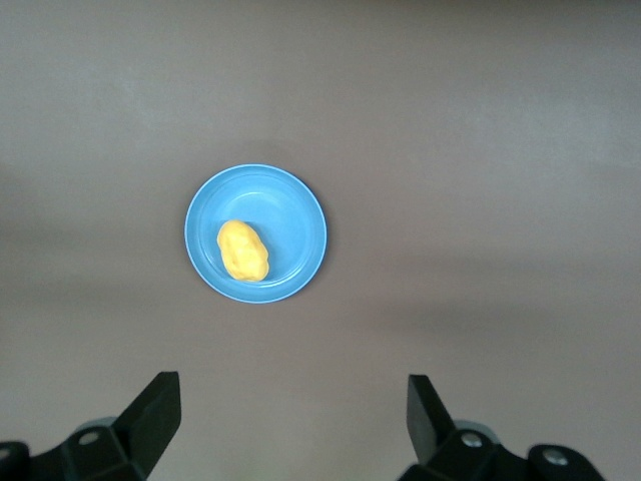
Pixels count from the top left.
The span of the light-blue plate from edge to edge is 0.20 meters.
